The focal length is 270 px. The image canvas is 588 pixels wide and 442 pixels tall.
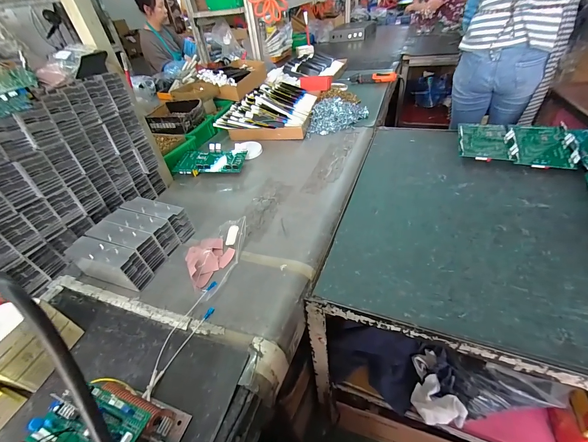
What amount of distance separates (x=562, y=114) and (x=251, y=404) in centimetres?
283.1

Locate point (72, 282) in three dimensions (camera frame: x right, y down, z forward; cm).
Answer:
(-50.4, 13.9, 61.7)

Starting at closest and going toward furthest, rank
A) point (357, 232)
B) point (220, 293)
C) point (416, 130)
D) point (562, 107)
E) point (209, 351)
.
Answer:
point (209, 351), point (220, 293), point (357, 232), point (416, 130), point (562, 107)

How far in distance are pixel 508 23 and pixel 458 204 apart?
108.8 cm

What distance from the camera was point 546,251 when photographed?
538 millimetres

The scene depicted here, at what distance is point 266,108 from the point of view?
3.663 ft

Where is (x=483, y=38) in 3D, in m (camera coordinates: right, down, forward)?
(0.882, -0.852, 1.264)

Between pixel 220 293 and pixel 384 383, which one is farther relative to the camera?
pixel 384 383

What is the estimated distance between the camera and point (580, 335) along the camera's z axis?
412mm

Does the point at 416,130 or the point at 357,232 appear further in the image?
the point at 416,130

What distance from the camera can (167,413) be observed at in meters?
0.380

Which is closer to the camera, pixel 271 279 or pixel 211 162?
pixel 271 279

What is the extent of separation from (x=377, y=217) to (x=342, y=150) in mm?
349

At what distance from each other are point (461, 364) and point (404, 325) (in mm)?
369

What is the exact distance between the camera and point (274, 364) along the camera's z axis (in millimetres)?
434

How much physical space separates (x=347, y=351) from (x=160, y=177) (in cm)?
76.4

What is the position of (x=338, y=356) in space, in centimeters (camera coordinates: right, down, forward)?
(12.4, 37.3, 74.9)

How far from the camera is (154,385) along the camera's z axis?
1.362ft

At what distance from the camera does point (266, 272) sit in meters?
0.545

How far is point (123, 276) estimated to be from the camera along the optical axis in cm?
54.1

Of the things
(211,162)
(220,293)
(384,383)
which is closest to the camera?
(220,293)

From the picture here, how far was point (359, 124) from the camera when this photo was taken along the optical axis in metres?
1.106

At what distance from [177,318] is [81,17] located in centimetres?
71.8
